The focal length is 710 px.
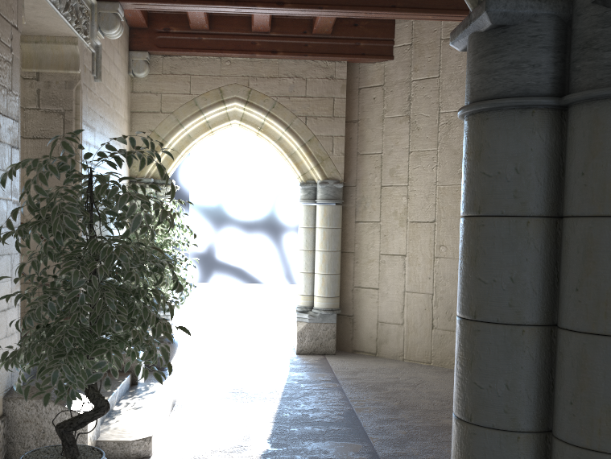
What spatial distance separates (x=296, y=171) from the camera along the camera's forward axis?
7.37 m

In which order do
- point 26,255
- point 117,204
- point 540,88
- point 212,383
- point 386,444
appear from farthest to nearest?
point 212,383, point 26,255, point 386,444, point 117,204, point 540,88

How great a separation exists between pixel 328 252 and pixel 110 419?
3.48m

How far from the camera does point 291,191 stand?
9.04 metres

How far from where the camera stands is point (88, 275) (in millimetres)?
2566

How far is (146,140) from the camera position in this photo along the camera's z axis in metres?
2.86

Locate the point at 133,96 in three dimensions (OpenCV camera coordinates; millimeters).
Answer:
(-1694, -1306, 7058)

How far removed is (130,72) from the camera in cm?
691

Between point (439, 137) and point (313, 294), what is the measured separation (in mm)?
1996

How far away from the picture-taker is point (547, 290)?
1.53 m

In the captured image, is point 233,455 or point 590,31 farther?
point 233,455

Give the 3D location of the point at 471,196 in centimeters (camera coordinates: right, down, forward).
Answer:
(37, -7, 161)

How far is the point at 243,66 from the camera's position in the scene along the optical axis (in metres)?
7.14

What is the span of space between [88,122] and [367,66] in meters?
3.13

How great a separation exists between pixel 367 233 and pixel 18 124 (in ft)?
13.8

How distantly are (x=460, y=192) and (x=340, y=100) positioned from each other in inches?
61.0

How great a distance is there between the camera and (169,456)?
3.81 metres

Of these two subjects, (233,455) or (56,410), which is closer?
(56,410)

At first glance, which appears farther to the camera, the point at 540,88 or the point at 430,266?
the point at 430,266

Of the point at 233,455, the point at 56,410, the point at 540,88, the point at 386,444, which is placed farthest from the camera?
the point at 386,444

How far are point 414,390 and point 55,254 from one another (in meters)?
3.58

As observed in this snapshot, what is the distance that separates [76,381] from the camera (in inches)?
103

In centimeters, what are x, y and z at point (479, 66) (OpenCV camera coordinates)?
(38, -36, 160)
